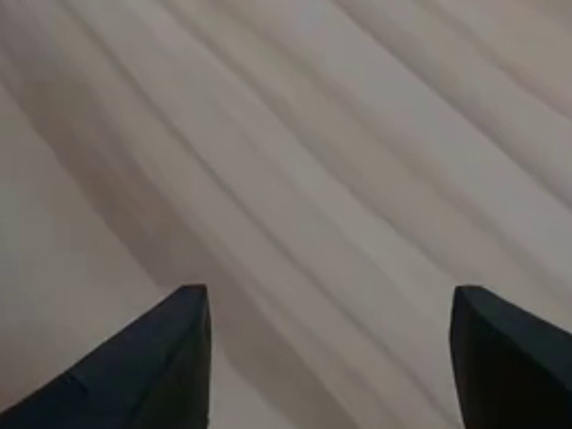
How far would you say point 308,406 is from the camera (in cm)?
26.3

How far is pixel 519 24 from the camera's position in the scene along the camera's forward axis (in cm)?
29.6

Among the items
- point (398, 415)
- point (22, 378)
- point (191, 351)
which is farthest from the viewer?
point (22, 378)

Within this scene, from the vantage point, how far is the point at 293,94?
1.010 ft

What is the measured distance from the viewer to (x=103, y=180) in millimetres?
315

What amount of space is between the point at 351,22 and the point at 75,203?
15.0 centimetres

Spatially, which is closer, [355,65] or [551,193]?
[551,193]

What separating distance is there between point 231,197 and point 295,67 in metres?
0.067

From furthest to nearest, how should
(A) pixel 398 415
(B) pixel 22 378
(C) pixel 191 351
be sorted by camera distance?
(B) pixel 22 378 > (A) pixel 398 415 > (C) pixel 191 351

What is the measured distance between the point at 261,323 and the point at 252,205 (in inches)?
1.98

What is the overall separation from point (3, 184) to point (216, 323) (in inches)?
5.09

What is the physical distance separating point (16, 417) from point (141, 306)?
22.9cm

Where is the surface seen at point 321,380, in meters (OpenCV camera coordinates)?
(0.013, 0.063, 0.265)

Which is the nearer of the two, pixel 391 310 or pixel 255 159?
pixel 391 310

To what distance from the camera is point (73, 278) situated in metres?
0.302

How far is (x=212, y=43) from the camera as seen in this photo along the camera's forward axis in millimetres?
326

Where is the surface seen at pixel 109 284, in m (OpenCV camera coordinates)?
(-0.076, 0.030, 0.297)

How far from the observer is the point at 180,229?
11.74 inches

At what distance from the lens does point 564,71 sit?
28.5 centimetres

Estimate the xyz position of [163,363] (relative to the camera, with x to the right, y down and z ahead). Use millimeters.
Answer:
(-14, 16, 77)

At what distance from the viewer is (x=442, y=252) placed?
0.890 feet

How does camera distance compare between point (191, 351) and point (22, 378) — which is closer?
point (191, 351)

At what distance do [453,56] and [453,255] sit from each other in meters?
0.088
